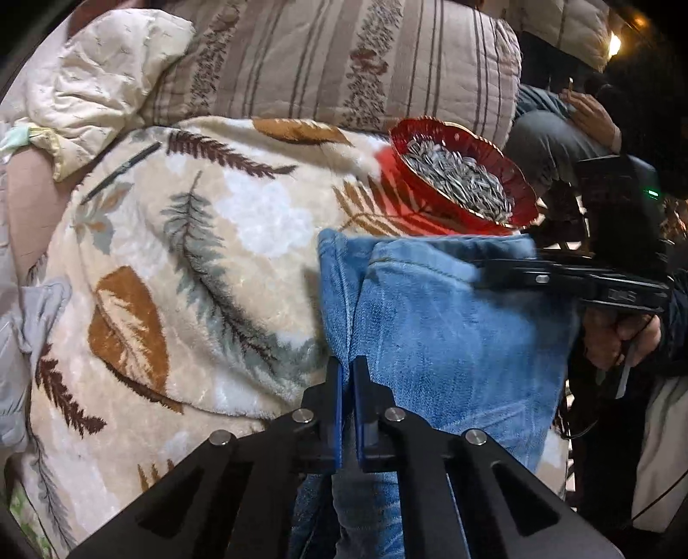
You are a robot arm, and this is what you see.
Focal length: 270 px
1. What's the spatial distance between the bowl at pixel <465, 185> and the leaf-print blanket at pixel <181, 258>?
Approximately 33.1 cm
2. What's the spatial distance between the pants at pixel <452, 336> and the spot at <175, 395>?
Approximately 18.7 cm
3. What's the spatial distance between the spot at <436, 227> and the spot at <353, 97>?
Approximately 23.1 cm
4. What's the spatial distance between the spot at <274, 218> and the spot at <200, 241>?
Approximately 7.6 cm
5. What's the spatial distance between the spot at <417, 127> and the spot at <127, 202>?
Approximately 39.3 cm
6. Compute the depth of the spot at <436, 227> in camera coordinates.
Approximately 25.6 cm
